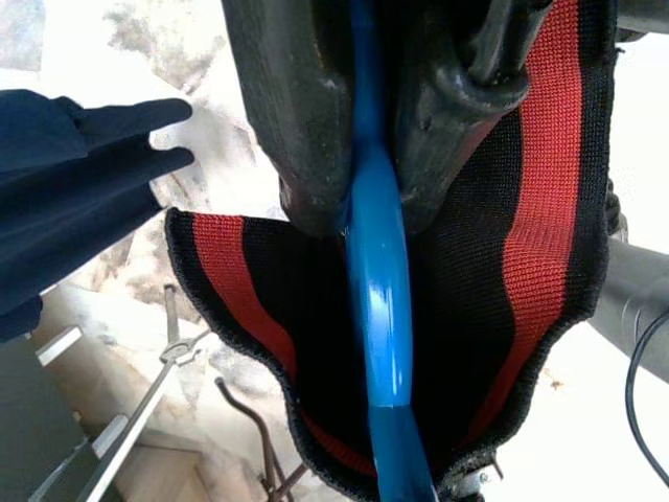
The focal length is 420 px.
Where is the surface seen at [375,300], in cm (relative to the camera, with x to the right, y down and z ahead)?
(0.7, 0.8, 7.4)

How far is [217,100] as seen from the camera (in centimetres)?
90.1

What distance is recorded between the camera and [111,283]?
123.2cm

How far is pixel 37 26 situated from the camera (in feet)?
3.02

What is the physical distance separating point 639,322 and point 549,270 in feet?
0.95

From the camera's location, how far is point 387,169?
71mm

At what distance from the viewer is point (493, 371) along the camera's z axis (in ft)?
0.29

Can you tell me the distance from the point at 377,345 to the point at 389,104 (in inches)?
1.68

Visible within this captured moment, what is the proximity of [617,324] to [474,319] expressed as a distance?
0.31m

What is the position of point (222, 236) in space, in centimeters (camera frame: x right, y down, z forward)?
(-2.5, -0.4, 9.2)

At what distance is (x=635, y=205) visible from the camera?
800 millimetres

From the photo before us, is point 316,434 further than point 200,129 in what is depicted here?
No

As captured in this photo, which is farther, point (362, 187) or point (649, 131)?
point (649, 131)

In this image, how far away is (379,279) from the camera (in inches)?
2.84

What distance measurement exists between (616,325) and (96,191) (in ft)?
2.23

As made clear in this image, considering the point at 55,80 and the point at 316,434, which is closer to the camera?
the point at 316,434

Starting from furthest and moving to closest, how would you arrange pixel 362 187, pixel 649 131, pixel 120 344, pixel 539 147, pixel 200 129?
pixel 120 344 → pixel 200 129 → pixel 649 131 → pixel 539 147 → pixel 362 187

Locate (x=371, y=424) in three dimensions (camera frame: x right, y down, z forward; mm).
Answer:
(7, 32, 77)

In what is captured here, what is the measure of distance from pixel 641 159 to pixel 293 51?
0.92m

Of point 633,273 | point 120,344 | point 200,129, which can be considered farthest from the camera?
point 120,344

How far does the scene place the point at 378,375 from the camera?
7.7 cm

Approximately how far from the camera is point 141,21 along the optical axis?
33.96 inches
